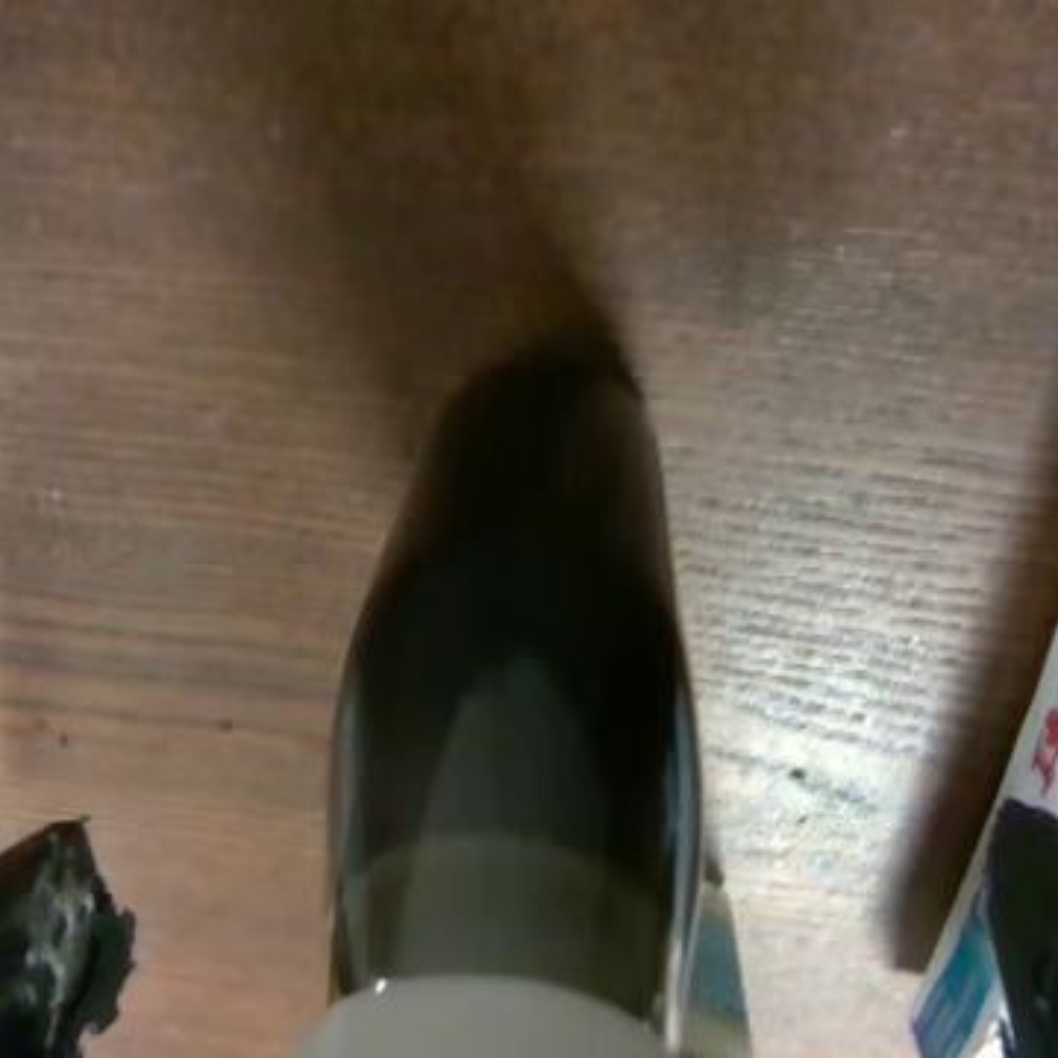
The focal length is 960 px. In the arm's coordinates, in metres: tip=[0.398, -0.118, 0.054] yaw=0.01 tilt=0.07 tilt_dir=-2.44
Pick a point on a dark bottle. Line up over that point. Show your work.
Dark bottle: pixel (521, 706)
Spot straight below the gripper: (530, 562)
Gap right in the image ≈ 0.002 m
Gap up in the image ≈ 0.024 m (measured parallel to the ground, though from here the point appears below the landing spot)
Image right, in the arm's axes = (cos(yaw), sin(yaw)) = (cos(0.01), sin(0.01)) = (1.000, 0.010)
Image up, in the arm's axes = (-sin(yaw), cos(yaw)) = (-0.010, 1.000)
Move = gap right × image right + gap up × image up = 0.002 × (1.000, 0.010) + 0.024 × (-0.010, 1.000) = (0.002, 0.024) m
Target = tip + move = (0.398, -0.118) + (0.002, 0.024) = (0.400, -0.094) m
Distance to move = √(0.002² + 0.024²) = 0.024 m
Lined up to begin with (within 0.02 m)? 0.024 ≥ 0.02, so no
